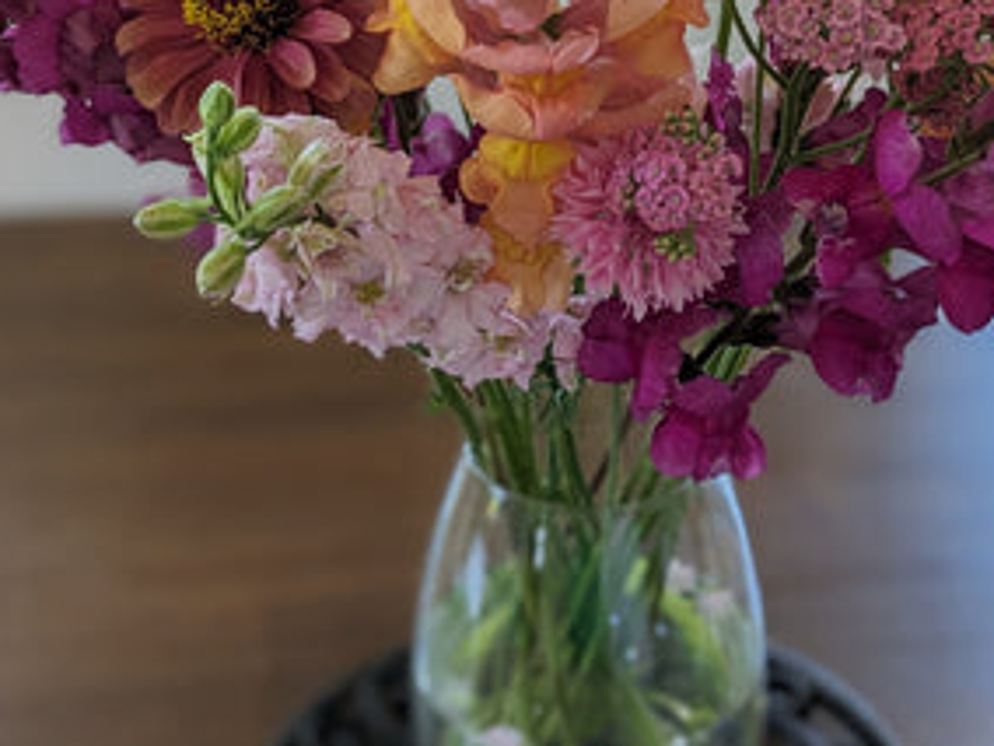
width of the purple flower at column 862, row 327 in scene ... 1.3 inches.
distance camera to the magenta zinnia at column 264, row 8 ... 25.6 inches.
